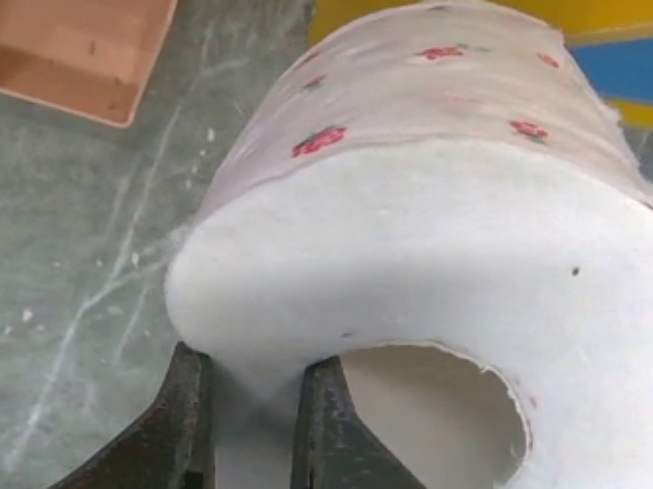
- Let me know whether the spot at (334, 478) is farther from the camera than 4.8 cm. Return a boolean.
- True
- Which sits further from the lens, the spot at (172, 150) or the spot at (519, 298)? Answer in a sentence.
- Comparing the spot at (172, 150) and the spot at (519, 298), the more distant object is the spot at (172, 150).
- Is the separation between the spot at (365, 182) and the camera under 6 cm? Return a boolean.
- False
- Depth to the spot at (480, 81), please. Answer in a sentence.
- The image puts the spot at (480, 81) at a depth of 13.3 cm.
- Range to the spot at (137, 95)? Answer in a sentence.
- The depth of the spot at (137, 95) is 37.7 cm.
